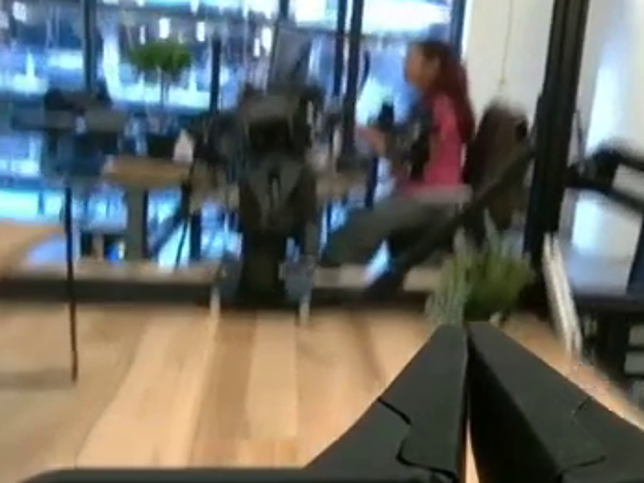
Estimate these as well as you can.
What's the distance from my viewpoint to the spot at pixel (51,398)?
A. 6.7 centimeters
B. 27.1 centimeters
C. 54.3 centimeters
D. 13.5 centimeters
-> C
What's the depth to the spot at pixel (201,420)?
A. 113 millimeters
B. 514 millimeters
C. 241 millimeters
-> B
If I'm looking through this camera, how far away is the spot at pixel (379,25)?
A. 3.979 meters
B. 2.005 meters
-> A
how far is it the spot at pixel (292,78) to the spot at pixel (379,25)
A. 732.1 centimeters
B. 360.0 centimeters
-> B
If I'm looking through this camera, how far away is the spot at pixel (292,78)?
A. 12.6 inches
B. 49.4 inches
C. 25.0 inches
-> C
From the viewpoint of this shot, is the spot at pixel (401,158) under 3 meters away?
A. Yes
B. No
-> A
